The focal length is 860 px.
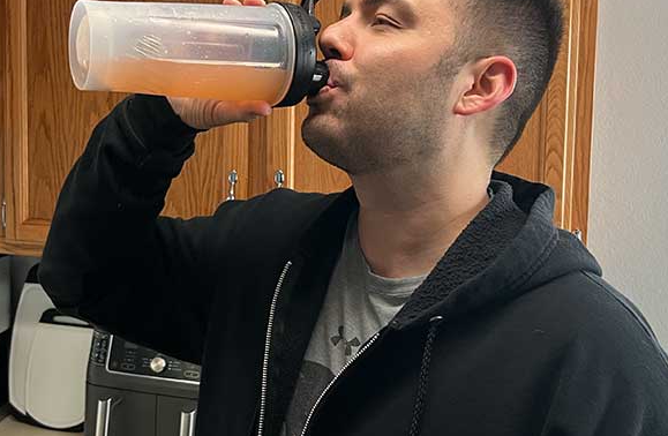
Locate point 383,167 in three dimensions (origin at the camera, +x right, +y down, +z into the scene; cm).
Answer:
(6, -6, 99)

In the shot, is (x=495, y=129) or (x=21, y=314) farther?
(x=21, y=314)

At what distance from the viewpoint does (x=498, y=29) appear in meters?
1.03

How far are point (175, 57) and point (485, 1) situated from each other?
1.23 feet

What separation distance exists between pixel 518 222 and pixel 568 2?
715 millimetres

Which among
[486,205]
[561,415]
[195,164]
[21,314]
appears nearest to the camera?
[561,415]

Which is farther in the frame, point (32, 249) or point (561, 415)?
point (32, 249)

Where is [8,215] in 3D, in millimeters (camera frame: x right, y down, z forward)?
(-718, -6, 1855)

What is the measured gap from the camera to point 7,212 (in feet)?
6.09

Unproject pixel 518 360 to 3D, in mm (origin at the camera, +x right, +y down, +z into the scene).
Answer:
(188, 145, 892)

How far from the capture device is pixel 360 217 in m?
1.10

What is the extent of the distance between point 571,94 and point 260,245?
28.9 inches

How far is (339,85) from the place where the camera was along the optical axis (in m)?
0.96

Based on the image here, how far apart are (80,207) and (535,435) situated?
1.99ft

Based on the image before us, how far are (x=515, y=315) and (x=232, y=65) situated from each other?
0.40 meters

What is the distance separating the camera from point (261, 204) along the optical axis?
4.05 ft

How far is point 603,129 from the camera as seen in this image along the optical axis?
1.79m

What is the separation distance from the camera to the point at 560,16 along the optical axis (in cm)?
112

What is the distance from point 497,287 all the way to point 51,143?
1.21 meters

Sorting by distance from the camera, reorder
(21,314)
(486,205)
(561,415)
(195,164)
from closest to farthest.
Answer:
(561,415), (486,205), (195,164), (21,314)

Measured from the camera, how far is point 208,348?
3.76 feet

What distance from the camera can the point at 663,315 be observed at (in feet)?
5.90

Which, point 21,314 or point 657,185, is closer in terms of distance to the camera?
point 657,185
